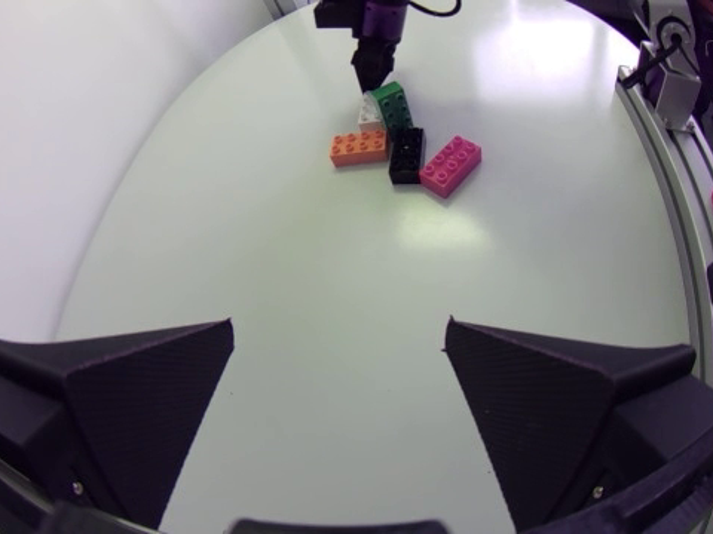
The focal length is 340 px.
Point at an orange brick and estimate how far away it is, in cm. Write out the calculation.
Pixel: (360, 147)
Edges: (329, 152), (387, 144)
Span in pixels = √((387 − 329)² + (152 − 144)²) = 59 px
Real span ≈ 6.4 cm
Depth = focal length × real span ÷ span in pixels = 340 × 6.4 ÷ 59 = 36.9 cm
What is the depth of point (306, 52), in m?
0.569
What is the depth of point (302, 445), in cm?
24.0
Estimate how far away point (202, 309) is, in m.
0.348
